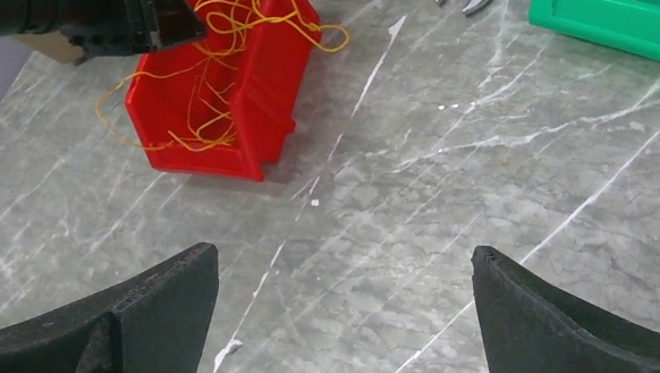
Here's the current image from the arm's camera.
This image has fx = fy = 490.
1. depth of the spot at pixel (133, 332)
I'd say 97 mm.
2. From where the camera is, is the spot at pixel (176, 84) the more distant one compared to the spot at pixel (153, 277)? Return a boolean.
true
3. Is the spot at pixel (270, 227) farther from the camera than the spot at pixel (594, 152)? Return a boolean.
true
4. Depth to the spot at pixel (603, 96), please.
Around 316 mm.
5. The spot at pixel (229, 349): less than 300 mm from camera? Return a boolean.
false
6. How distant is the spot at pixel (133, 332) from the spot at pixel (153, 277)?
Looks like 19 mm.
